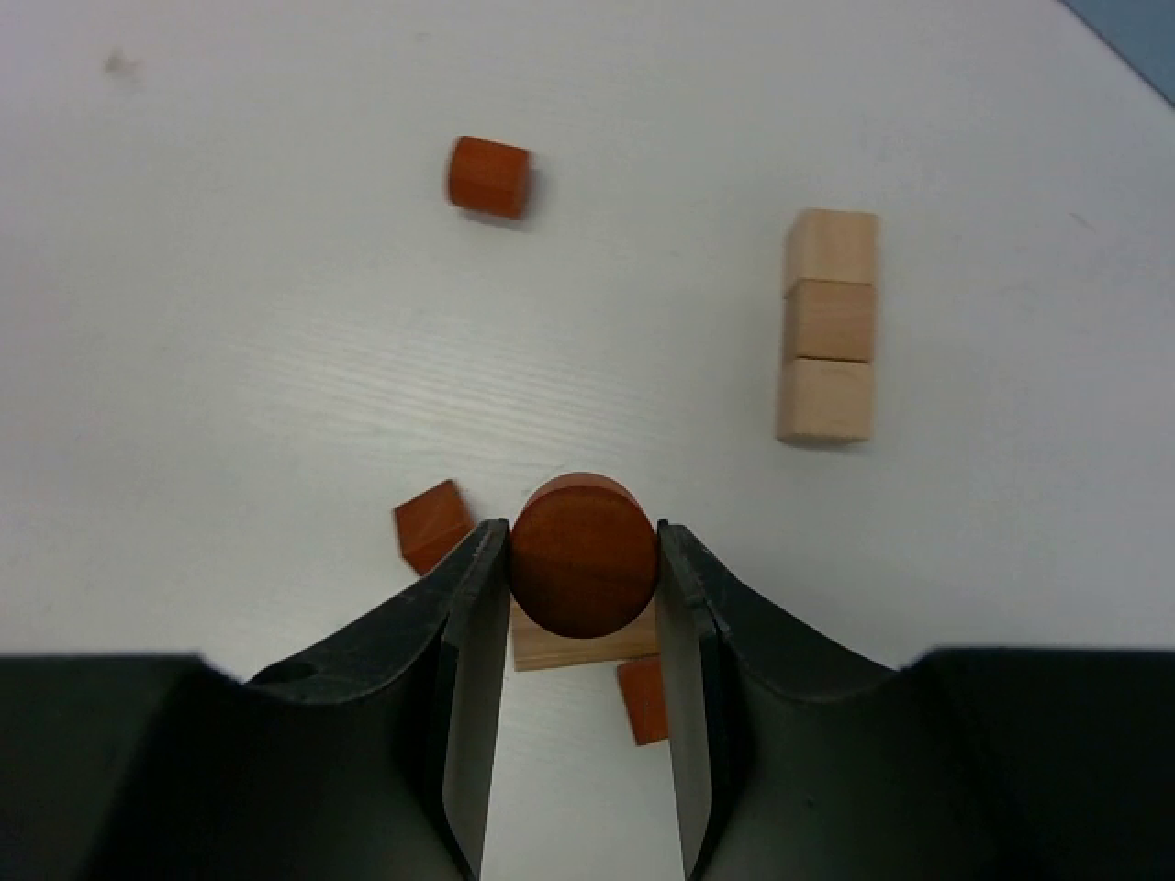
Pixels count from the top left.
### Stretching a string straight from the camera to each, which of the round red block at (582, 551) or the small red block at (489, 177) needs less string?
the round red block

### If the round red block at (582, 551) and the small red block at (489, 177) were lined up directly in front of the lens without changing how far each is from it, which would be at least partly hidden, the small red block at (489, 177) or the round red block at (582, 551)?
the small red block

